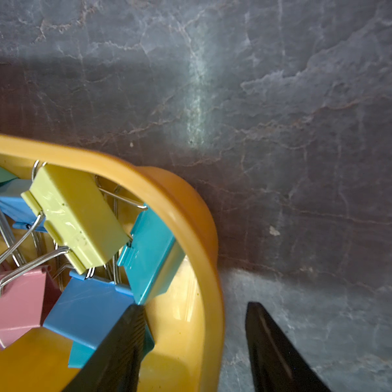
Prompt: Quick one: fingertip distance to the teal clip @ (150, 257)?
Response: About 35 mm from the teal clip @ (150, 257).

